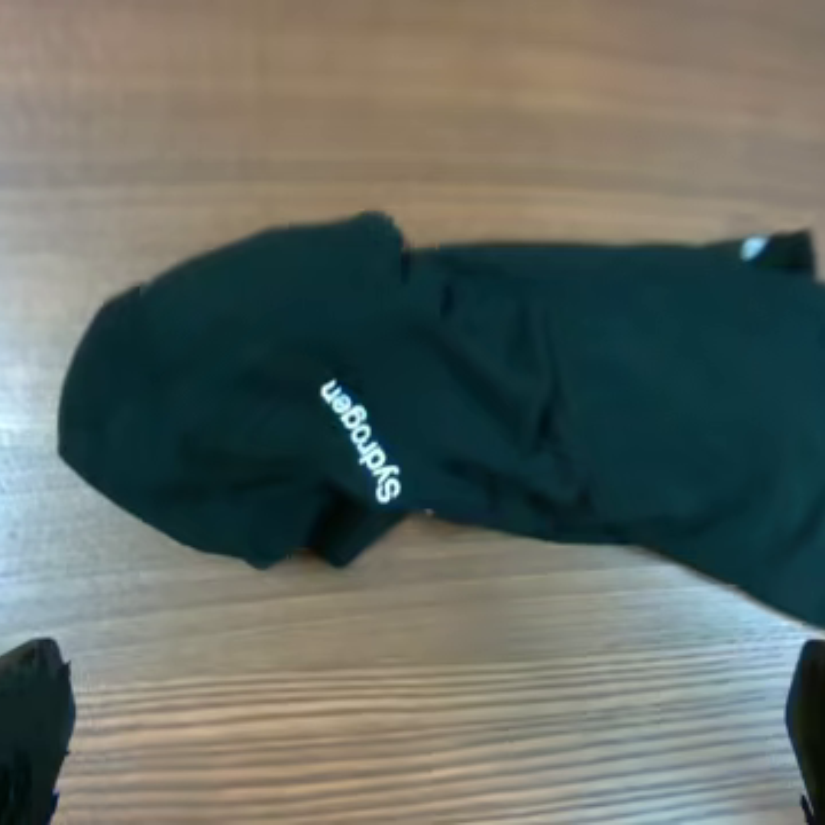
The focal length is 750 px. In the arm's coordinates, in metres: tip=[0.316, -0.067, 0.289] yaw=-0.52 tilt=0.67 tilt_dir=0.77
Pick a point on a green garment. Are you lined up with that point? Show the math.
Green garment: at (651, 397)
Where the gripper would land if it went straight down: (305, 579)
Offset right in the picture ≈ 0.198 m
Offset up in the picture ≈ 0.107 m
Picture right, in the arm's axes = (cos(yaw), sin(yaw)) = (cos(-0.52), sin(-0.52)) = (0.868, -0.497)
Picture up, in the arm's axes = (-sin(yaw), cos(yaw)) = (0.497, 0.868)
Move = offset right × picture right + offset up × picture up = 0.198 × (0.868, -0.497) + 0.107 × (0.497, 0.868) = (0.225, -0.006) m
Goal = tip + move = (0.316, -0.067) + (0.225, -0.006) = (0.541, -0.073) m
Length of the move = √(0.225² + (-0.006)²) = 0.225 m
Lined up (within 0.02 m)? 0.225 ≥ 0.02, so no
